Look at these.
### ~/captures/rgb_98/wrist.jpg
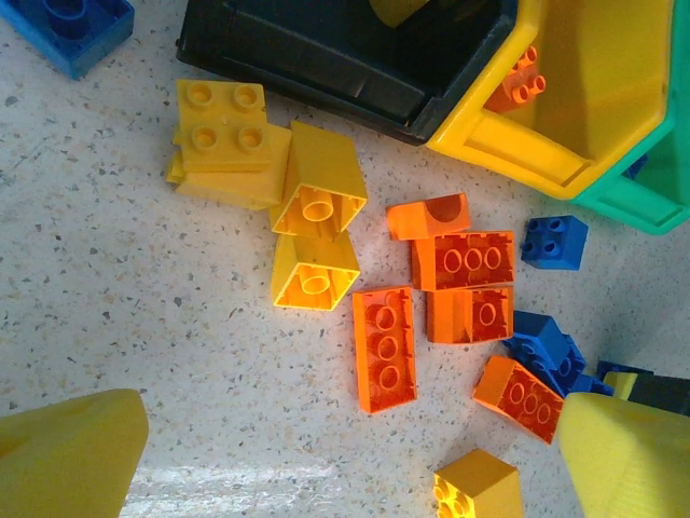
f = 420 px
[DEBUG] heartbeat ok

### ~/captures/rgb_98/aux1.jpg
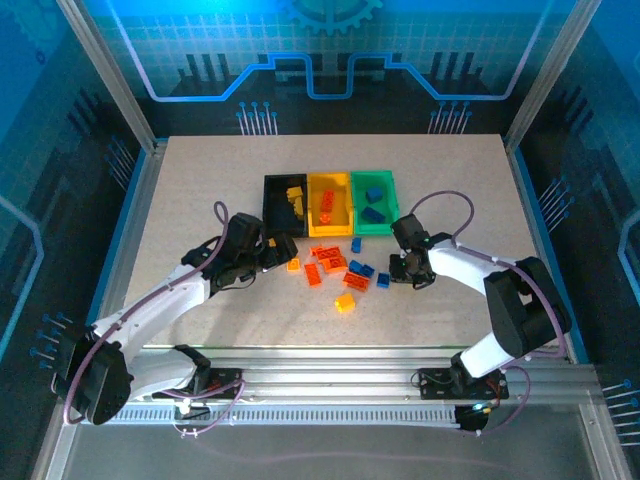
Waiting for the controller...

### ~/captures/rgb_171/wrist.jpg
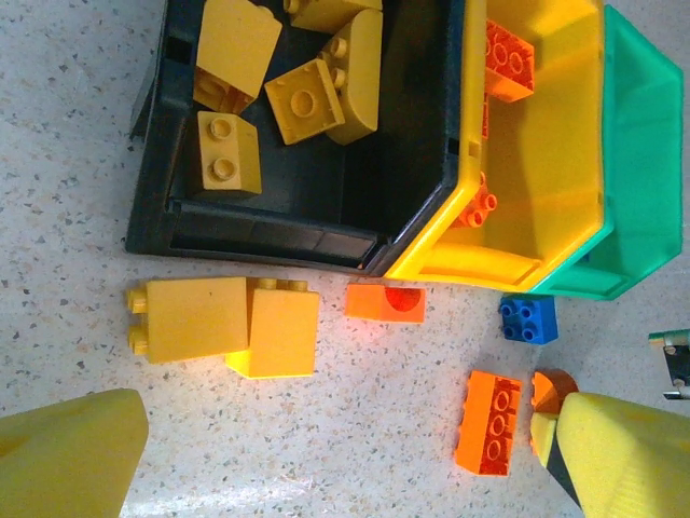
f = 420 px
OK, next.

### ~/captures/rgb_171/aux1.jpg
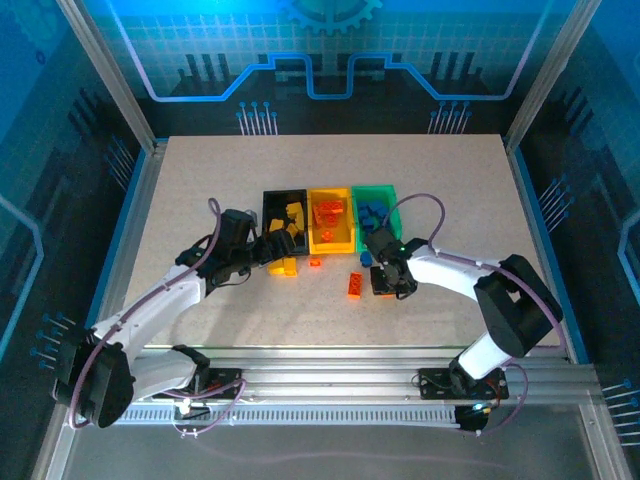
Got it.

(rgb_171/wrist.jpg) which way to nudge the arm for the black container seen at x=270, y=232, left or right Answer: Left.
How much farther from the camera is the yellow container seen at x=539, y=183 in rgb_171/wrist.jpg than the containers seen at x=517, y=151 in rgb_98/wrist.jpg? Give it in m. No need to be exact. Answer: 0.04 m.
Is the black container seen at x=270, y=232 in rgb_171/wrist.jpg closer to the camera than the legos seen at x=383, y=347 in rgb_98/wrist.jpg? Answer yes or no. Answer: Yes.
